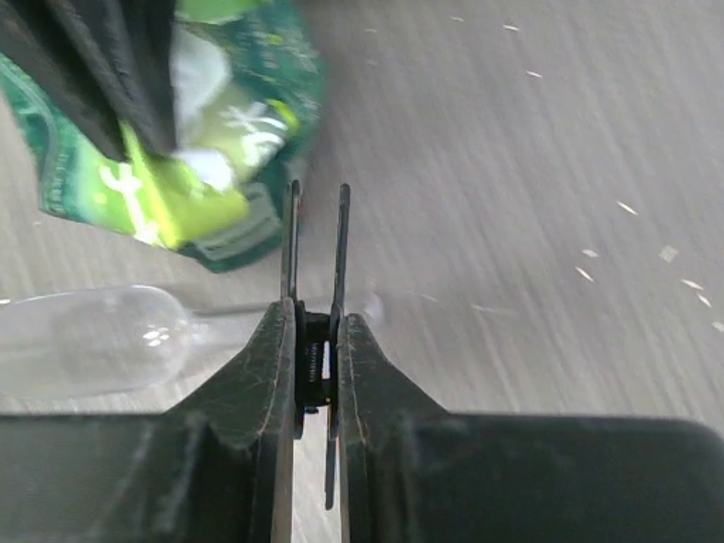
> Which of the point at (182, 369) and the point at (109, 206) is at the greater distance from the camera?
point at (182, 369)
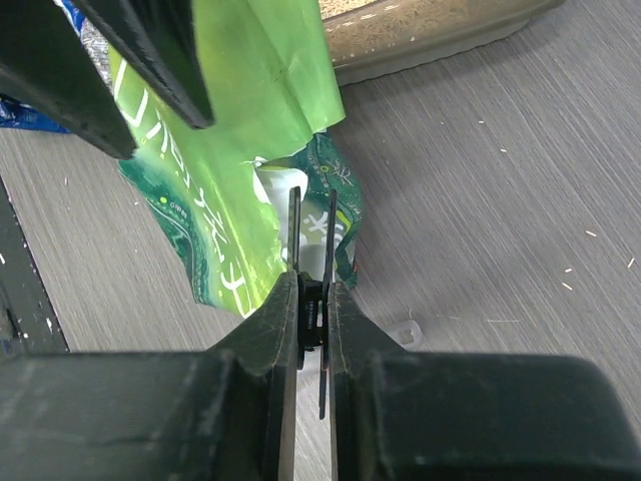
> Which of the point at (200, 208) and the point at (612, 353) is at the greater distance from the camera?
point at (612, 353)
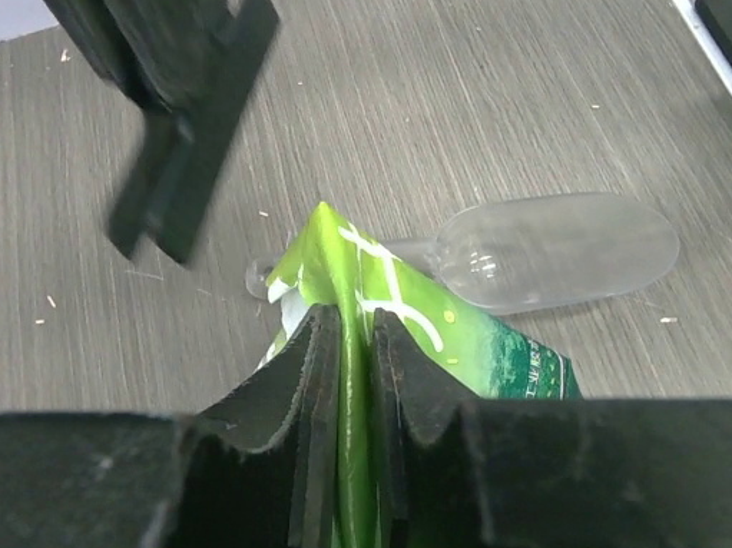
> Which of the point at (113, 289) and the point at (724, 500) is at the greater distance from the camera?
point at (113, 289)
